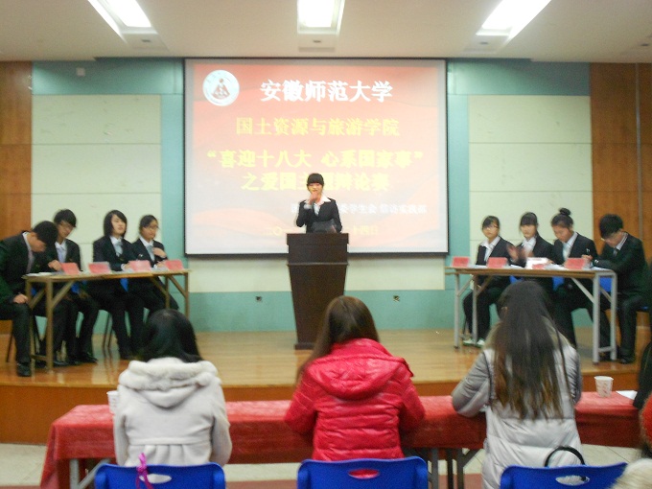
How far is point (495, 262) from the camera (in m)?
7.41
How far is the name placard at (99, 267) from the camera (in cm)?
705.0
